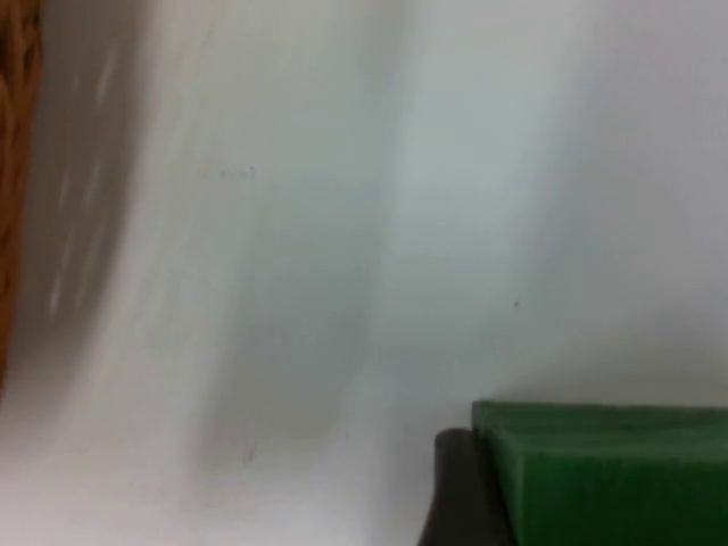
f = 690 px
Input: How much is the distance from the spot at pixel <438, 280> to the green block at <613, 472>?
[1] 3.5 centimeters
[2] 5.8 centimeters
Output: 2
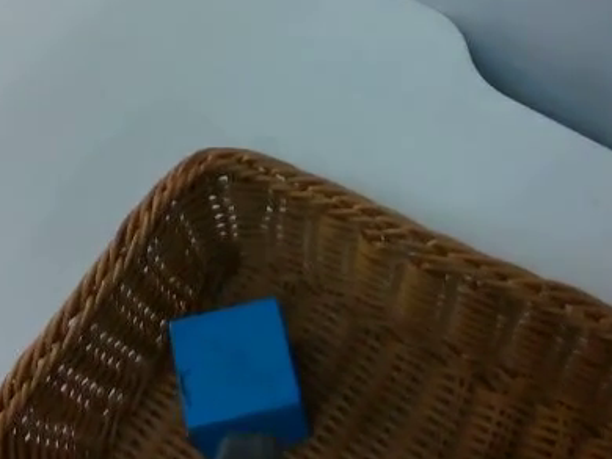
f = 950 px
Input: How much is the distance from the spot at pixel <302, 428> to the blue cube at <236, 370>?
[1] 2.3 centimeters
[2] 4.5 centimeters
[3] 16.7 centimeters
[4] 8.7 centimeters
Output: 2
